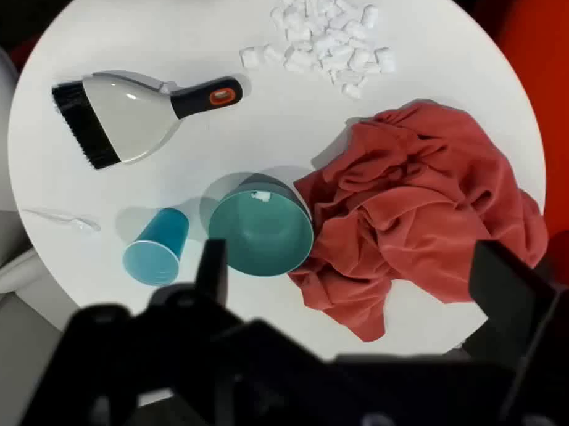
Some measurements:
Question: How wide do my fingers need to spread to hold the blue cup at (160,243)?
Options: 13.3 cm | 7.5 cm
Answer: 7.5 cm

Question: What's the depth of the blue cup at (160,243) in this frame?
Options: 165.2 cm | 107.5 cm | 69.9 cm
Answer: 69.9 cm

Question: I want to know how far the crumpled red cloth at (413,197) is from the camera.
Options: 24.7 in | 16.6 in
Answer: 24.7 in

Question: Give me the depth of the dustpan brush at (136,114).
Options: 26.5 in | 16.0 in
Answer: 26.5 in

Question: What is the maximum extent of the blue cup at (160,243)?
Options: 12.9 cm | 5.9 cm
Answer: 12.9 cm

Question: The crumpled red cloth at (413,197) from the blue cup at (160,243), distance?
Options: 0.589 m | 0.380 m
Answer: 0.380 m

